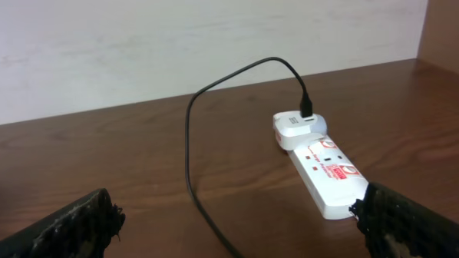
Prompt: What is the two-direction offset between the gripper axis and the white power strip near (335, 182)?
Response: Aligning the claw with the white power strip near (335, 182) in gripper coordinates takes 12.0 centimeters right and 11.6 centimeters down.

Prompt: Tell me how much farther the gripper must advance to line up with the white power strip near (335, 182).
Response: The white power strip near (335, 182) is 16.1 centimeters ahead.

